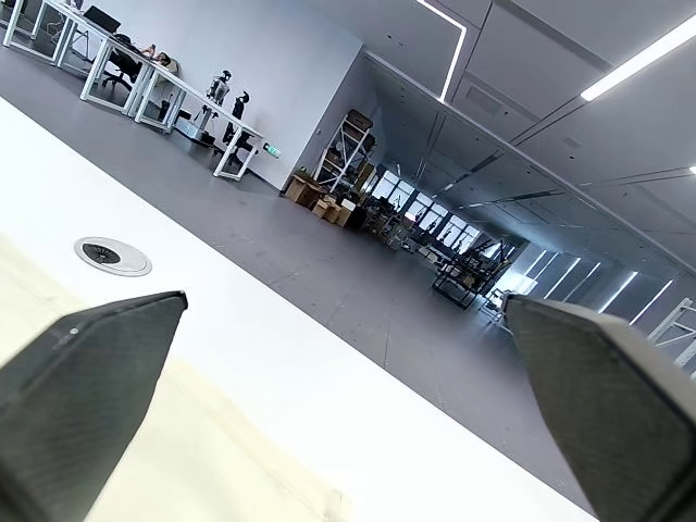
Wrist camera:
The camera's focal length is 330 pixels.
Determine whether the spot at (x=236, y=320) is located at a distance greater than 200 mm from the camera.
yes
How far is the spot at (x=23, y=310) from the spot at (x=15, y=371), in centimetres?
20.9
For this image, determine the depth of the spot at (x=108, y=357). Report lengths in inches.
2.6
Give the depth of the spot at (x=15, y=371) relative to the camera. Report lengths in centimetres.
4.9
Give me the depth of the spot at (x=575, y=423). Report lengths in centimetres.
6.7
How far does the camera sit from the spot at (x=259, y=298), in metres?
0.366
